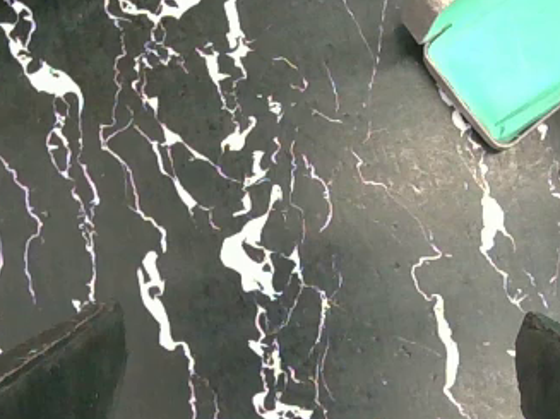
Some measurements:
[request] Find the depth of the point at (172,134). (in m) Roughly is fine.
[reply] About 0.36 meters.
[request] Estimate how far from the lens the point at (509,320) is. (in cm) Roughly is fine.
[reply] Approximately 33 centimeters.
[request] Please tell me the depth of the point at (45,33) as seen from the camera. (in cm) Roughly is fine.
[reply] 37 centimeters from the camera.
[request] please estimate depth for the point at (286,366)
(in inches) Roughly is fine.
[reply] 14 inches from the camera.
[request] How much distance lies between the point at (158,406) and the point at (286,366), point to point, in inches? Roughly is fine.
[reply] Straight line: 3 inches.
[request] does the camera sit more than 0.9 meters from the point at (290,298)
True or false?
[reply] False.
